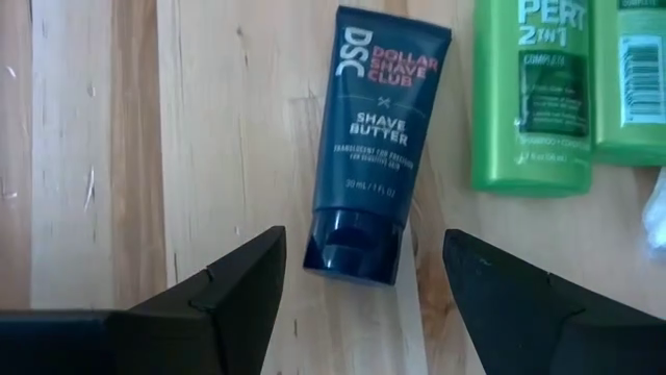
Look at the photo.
The gripper is lined up with the green bottle located at [533, 142] once it moves 0.05 meters to the right and 0.03 meters up.
The navy shave butter tube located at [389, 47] lies roughly 0.07 meters from the fingertips.
The along-axis distance from the fingertips to the green bottle located at [533, 142] works out to 0.01 meters.
